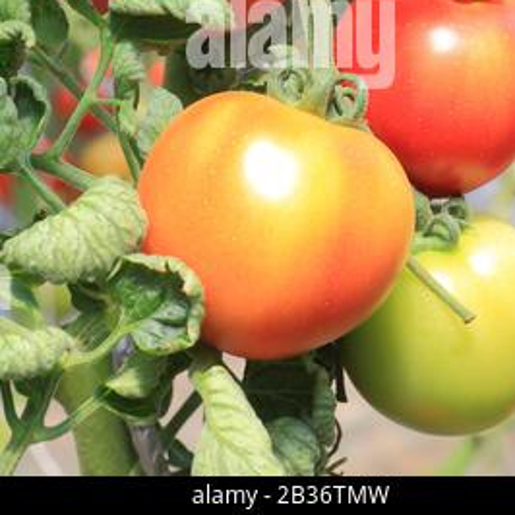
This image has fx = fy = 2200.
Tell me the width of the orange tomato located at x=277, y=221 in the real world. In inches, please.
2.7 in or so.

I want to know how far the green unripe tomato located at x=450, y=349 is from the camera. In inches, please.
Approximately 25.2 in.

What's the camera depth reading for the tomato cluster (inches)?
The tomato cluster sits about 21.8 in away.

